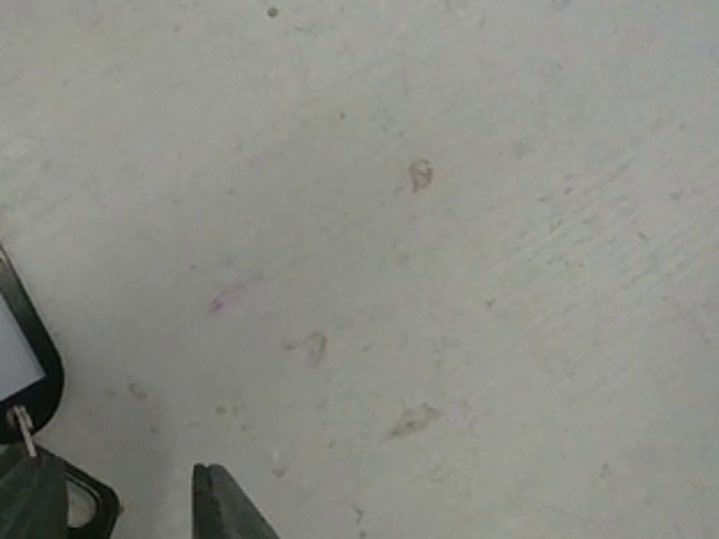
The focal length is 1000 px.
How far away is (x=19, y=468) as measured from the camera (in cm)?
13.1

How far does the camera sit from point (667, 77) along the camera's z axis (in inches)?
8.18

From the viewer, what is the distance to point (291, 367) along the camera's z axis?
17.7 centimetres

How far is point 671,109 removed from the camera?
20.8 centimetres

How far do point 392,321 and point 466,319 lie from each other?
0.014 m

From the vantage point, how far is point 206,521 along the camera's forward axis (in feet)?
0.379

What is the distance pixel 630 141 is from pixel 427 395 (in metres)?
0.062

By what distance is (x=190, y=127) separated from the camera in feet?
0.565

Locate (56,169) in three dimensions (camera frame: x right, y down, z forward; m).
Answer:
(-0.051, -0.017, 0.163)

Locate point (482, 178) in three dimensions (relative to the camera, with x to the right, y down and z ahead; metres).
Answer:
(0.021, -0.016, 0.192)

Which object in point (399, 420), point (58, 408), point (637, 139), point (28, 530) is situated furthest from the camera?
point (637, 139)

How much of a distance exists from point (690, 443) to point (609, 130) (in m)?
0.062

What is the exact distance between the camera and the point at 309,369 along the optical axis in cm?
17.8

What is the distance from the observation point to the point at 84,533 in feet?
0.526

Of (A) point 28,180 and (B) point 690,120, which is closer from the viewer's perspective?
(A) point 28,180

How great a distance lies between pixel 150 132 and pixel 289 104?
0.025 m

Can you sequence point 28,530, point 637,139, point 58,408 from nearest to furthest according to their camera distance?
point 28,530 → point 58,408 → point 637,139

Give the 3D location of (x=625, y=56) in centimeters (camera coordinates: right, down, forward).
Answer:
(4.8, -3.9, 20.5)

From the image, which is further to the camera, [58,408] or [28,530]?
[58,408]

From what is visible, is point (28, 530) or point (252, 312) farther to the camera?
point (252, 312)

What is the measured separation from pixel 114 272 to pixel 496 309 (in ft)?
0.234

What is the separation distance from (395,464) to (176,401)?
0.139ft

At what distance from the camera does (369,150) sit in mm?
184
